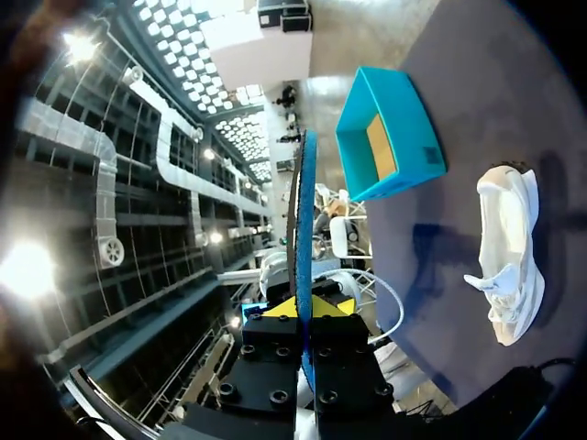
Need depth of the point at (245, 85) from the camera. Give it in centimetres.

472.3

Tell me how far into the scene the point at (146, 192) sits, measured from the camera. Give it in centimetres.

383.8

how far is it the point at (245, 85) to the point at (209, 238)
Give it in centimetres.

566.2

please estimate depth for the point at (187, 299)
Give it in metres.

4.974

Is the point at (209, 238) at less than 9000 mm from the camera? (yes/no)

yes

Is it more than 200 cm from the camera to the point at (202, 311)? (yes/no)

yes

